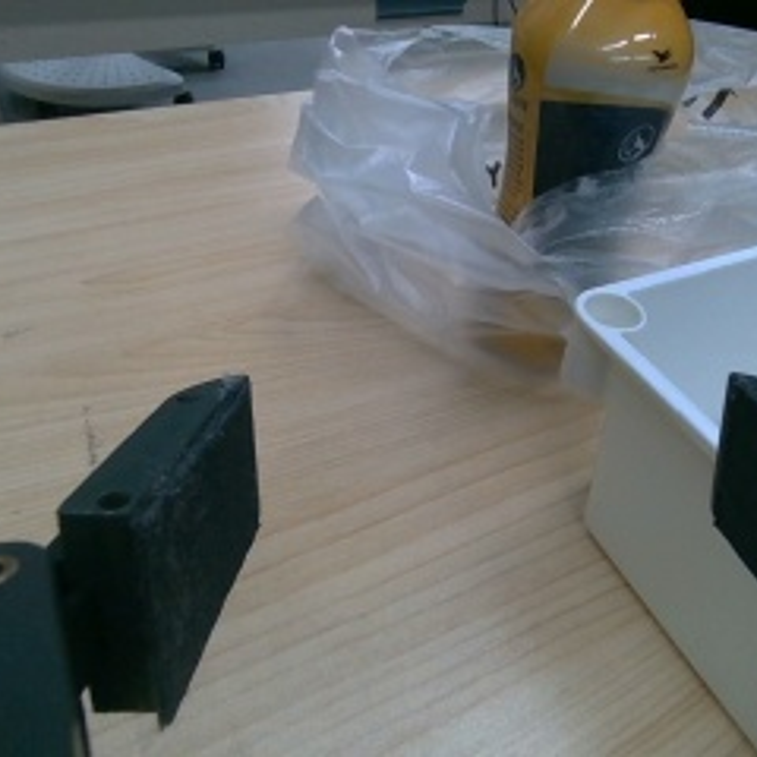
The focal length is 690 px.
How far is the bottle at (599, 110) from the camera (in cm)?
21.6
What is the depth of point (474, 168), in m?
0.259
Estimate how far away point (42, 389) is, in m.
0.255
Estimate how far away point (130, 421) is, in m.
0.246
